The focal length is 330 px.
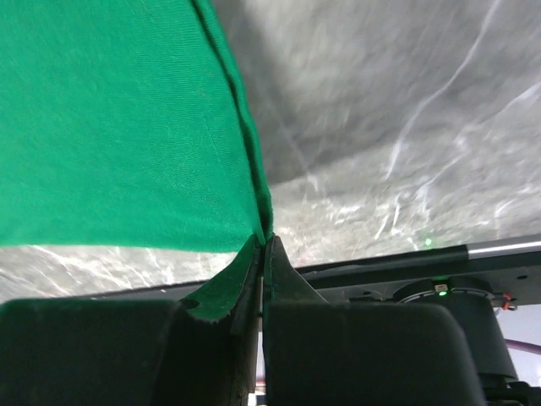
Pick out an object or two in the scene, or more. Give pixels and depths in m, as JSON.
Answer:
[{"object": "hem", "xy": [246, 135], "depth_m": 0.141}]

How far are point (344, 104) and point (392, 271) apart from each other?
14.6 cm

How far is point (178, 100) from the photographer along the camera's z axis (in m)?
0.13

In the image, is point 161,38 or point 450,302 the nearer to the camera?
point 161,38

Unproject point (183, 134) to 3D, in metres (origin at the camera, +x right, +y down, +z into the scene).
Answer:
(-0.040, -0.028, 0.142)

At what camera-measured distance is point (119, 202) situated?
183 mm

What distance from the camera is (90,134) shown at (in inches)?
5.74

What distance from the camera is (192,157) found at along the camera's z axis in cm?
15.2

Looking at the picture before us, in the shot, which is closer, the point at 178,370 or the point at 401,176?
the point at 178,370

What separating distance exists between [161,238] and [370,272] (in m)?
0.15

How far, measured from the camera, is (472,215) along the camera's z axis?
18.4 cm

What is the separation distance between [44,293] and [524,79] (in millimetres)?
383

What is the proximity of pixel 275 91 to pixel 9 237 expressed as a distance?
0.21 meters

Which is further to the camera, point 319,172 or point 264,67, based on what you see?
point 319,172

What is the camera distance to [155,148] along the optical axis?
0.15 m

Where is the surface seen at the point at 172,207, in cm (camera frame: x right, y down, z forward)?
(-5.8, 0.3, 18.3)

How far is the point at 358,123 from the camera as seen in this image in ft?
0.45

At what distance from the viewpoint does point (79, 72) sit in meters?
0.12
